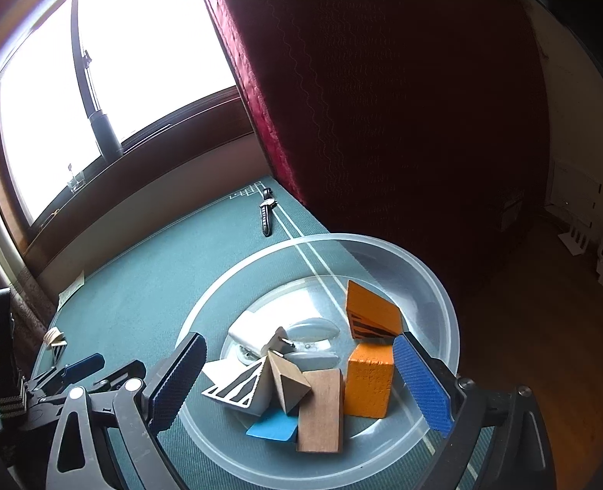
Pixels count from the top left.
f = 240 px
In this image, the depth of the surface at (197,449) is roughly 122 millimetres.
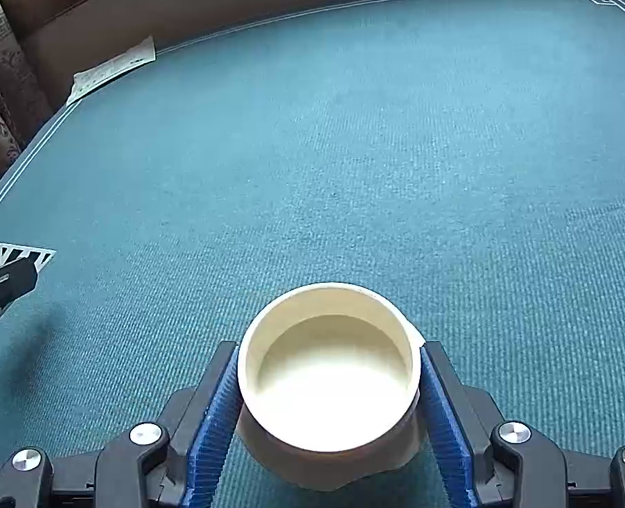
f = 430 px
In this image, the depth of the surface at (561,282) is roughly 161 millimetres.
